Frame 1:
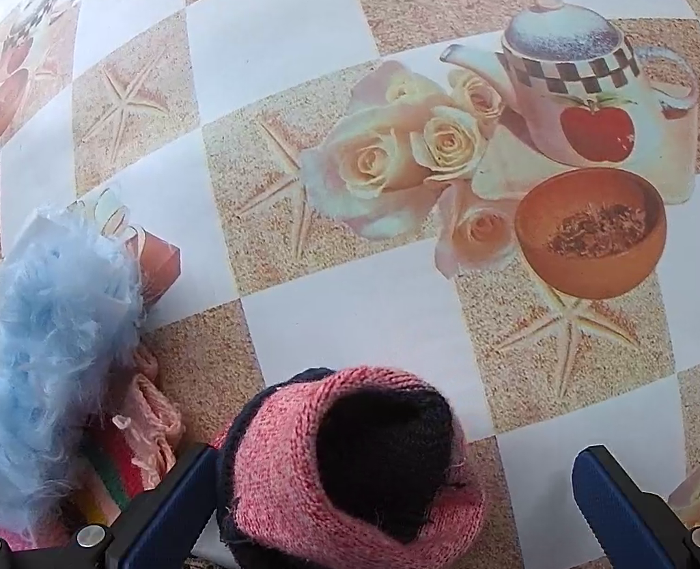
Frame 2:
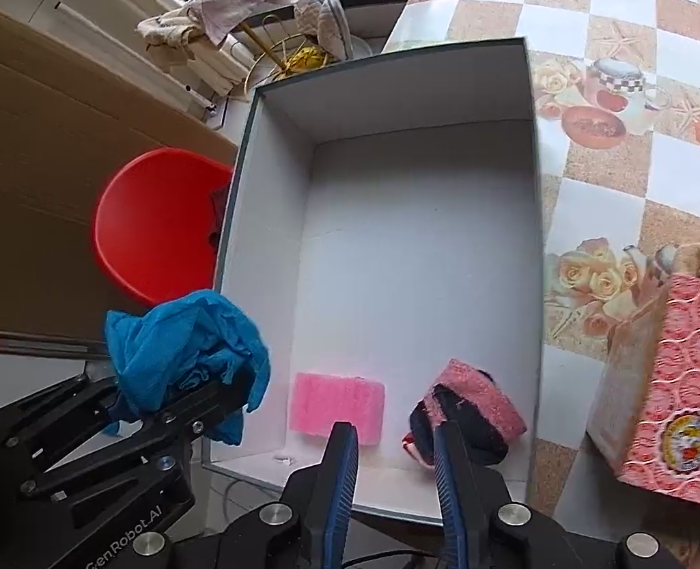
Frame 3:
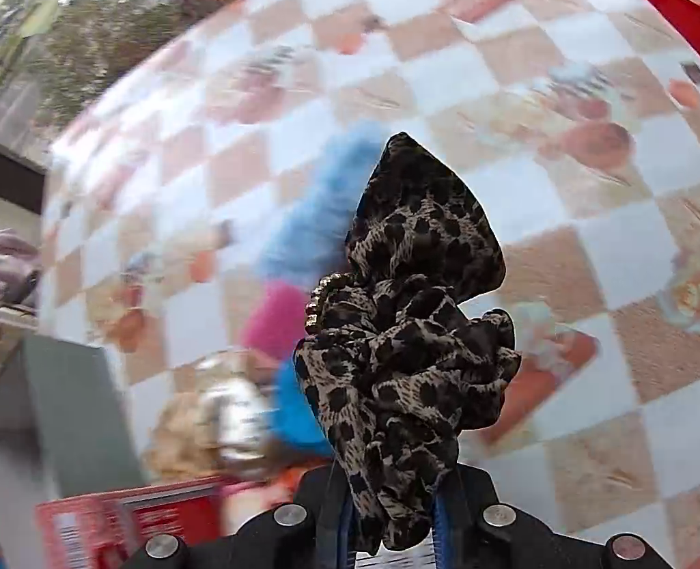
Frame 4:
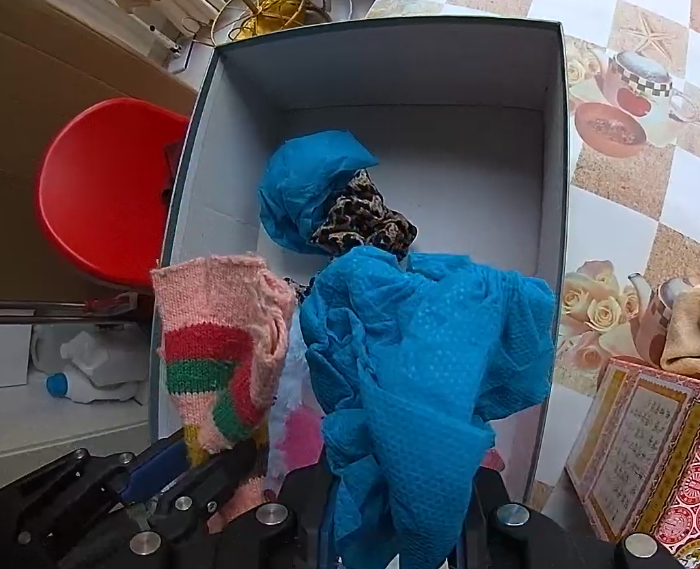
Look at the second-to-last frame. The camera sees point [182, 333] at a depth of 14 inches.
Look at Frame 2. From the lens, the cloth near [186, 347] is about 6 inches away.
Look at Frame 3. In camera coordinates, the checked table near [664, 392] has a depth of 8 inches.
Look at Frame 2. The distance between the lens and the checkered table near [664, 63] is 10 inches.
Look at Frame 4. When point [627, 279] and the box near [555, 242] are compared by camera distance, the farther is point [627, 279].
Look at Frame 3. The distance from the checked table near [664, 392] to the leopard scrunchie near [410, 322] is 9 inches.
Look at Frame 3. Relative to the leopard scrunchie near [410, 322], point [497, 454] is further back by 5 inches.
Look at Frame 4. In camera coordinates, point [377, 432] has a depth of 3 inches.
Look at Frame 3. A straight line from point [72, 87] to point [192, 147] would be 195 inches long.
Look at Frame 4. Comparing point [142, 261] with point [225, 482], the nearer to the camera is point [225, 482].
